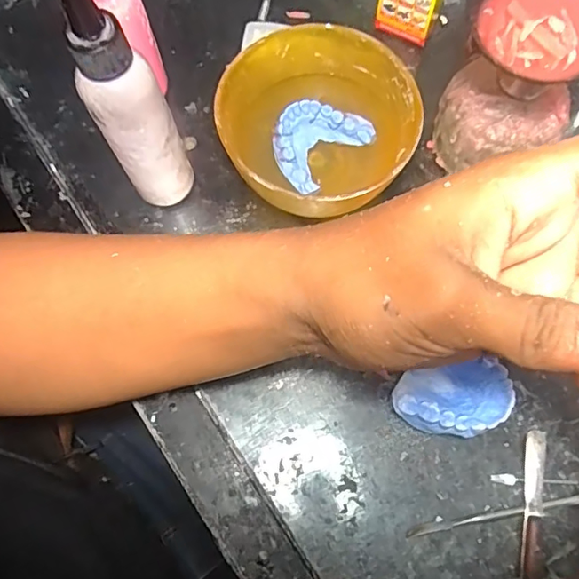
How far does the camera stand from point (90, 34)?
0.790 feet

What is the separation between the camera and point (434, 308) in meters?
0.16

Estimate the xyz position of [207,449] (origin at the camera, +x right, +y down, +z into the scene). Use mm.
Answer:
(-47, 94, 297)

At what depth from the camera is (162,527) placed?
393mm

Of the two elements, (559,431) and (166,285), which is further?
(559,431)

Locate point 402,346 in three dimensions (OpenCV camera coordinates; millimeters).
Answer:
(37, 20, 168)

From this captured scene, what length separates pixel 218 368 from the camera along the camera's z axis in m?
0.25

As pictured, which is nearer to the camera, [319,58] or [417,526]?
[417,526]

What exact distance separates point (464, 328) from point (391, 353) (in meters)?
0.03

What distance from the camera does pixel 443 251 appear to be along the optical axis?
16.5 centimetres

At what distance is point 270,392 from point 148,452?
0.678 ft

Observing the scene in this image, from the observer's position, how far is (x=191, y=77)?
387 mm

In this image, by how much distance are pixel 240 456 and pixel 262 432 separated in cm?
1.8

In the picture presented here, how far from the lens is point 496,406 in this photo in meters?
0.28

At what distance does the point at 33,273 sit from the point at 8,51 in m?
0.23

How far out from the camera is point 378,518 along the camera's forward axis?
0.28 metres

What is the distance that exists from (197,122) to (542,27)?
0.708 feet

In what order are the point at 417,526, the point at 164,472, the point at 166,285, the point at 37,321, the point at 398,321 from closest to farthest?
the point at 398,321, the point at 166,285, the point at 37,321, the point at 417,526, the point at 164,472

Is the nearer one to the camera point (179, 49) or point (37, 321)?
point (37, 321)

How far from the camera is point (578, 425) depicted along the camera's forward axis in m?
0.29

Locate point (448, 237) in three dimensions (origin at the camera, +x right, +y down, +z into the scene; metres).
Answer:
(0.051, -0.016, 0.169)

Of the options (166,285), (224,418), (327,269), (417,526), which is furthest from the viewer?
(224,418)

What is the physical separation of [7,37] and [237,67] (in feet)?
0.66
